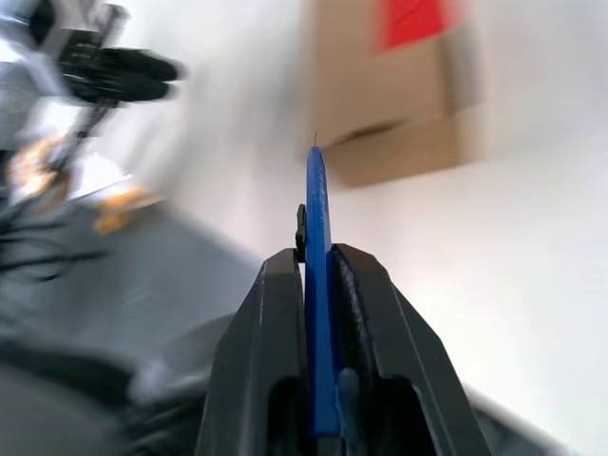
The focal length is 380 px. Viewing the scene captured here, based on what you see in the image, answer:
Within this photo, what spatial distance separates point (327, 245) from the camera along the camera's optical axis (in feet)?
0.302

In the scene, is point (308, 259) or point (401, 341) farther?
point (308, 259)

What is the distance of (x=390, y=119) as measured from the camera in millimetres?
201

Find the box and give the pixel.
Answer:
(389, 85)

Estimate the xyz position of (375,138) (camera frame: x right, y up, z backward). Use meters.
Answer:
(0.044, 0.050, -0.214)

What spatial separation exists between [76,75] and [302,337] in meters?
0.300

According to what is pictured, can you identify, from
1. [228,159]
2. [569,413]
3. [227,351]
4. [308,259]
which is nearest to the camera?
[227,351]

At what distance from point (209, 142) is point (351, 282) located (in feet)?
1.072

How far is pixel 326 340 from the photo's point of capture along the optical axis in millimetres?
68

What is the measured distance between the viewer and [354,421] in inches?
2.37

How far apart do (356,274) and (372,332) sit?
1.4cm

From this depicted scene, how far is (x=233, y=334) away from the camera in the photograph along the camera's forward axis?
6.3 cm

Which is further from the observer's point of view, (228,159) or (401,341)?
(228,159)

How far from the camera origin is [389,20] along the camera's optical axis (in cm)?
22.3

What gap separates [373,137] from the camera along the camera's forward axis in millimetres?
213

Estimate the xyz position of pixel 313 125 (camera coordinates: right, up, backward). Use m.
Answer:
(0.009, 0.061, -0.228)

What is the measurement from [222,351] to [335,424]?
2.2cm

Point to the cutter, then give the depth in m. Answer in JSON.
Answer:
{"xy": [319, 237], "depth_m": 0.092}

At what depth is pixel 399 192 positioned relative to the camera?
243 millimetres
